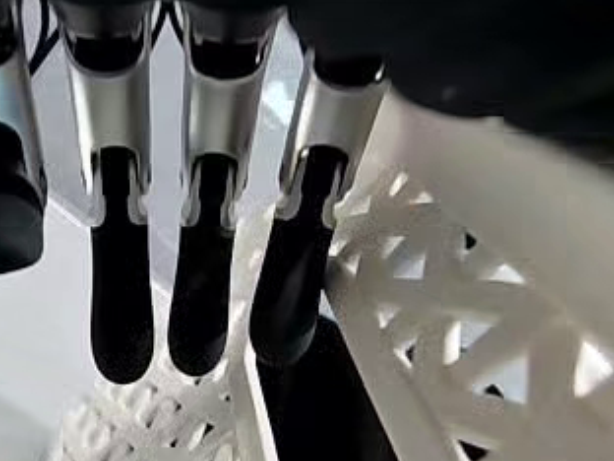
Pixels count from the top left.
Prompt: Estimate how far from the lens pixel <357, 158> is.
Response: The camera is separated from pixel <357, 158> by 13 centimetres.

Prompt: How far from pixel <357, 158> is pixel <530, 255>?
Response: In the real scene, pixel <530, 255> and pixel <357, 158> are separated by 4 centimetres, point to point.

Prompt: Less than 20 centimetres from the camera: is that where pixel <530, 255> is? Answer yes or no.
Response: Yes.

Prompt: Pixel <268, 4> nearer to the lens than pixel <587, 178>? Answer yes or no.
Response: Yes.

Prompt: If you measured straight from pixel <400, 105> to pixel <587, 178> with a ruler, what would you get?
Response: The vector from pixel <400, 105> to pixel <587, 178> has a length of 3 centimetres.

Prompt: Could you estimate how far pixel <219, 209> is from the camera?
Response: The z-distance from the camera to pixel <219, 209> is 13 centimetres.

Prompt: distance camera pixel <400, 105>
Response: The image puts pixel <400, 105> at a depth of 10 centimetres.

